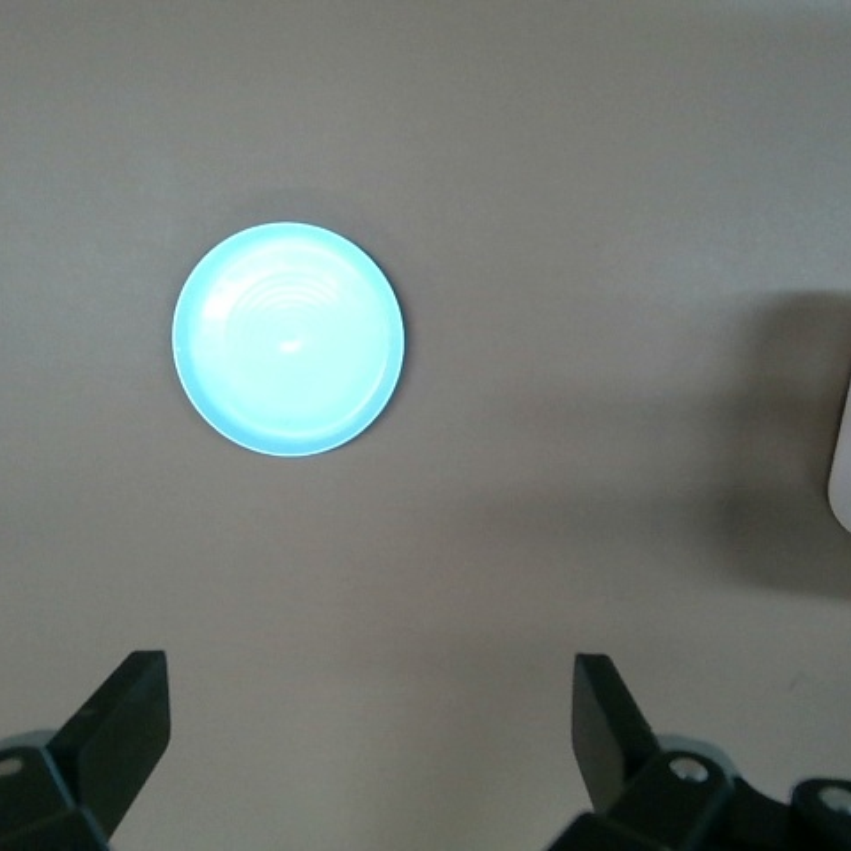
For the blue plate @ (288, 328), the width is 18 centimetres.
